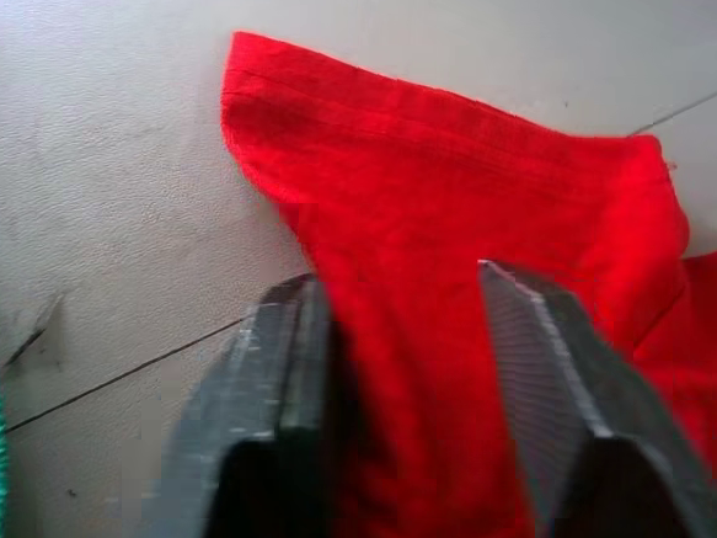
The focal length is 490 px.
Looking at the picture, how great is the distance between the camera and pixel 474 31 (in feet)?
0.467

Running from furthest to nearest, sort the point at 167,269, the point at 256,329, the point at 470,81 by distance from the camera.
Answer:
the point at 470,81
the point at 167,269
the point at 256,329

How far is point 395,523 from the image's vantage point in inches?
2.99

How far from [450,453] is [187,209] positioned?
0.233 ft

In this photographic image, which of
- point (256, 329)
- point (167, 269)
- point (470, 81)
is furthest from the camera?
point (470, 81)

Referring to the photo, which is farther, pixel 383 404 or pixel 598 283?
pixel 598 283

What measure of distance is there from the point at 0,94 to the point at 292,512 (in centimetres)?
10.1

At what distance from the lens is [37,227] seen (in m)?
0.093

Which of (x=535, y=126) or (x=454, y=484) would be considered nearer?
(x=454, y=484)

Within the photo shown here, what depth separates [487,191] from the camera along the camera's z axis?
4.63 inches

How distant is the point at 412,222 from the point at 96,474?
0.254ft

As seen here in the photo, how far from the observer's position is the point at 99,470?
0.276 feet

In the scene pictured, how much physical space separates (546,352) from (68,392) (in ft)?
0.267

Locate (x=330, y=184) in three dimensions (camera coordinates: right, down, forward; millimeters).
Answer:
(-6, -18, 103)

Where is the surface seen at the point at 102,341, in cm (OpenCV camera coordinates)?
(-4.8, 1.4, 9.0)

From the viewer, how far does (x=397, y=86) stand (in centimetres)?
11.6

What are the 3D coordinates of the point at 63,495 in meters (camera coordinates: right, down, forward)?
(-0.050, 0.038, 0.081)

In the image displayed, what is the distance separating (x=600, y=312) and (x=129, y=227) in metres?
0.105

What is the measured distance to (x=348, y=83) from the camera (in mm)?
111

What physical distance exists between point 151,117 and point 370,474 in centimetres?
8.7

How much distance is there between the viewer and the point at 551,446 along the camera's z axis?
0.066 meters

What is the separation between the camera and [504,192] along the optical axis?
0.390ft
